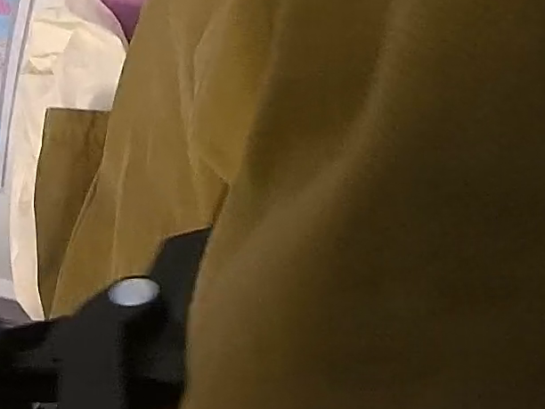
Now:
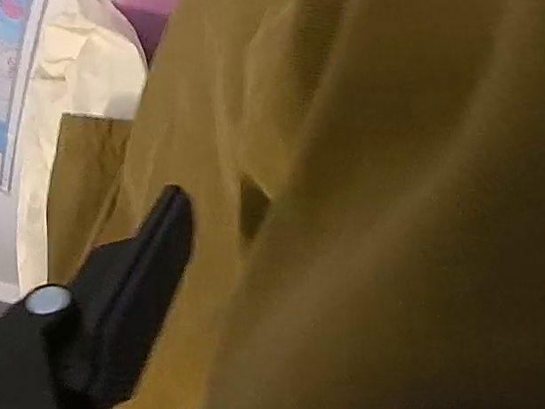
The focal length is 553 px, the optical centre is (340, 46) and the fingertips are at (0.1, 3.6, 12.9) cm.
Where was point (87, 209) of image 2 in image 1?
[73, 201]
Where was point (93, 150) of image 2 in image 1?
[77, 142]
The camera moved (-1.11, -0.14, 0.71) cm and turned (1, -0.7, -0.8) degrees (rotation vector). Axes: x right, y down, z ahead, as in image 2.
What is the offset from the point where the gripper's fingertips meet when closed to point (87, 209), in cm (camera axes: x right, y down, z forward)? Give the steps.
Same point in image 1: (73, 201)
Lens distortion: too large to triangulate
Depth by eye ≈ 32.1 cm
Right of the camera ≈ -16.4 cm
Down from the camera ≈ 10.6 cm
Offset = (right, down, depth) - fingertips = (-16.4, 10.6, 32.1) - (0.1, 3.6, 12.9) = (-16.5, 7.0, 19.2) cm
Between the fingers? no
